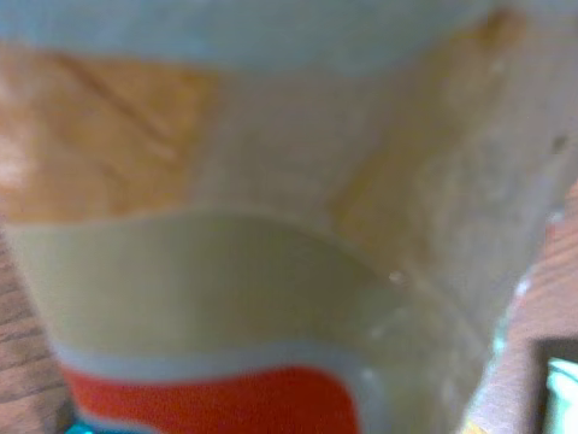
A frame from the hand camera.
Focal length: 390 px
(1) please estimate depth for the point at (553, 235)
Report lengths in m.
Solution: 0.180 m
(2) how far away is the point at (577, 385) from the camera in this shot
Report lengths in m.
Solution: 0.171 m
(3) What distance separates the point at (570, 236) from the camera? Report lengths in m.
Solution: 0.180 m
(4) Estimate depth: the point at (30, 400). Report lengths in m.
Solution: 0.182 m
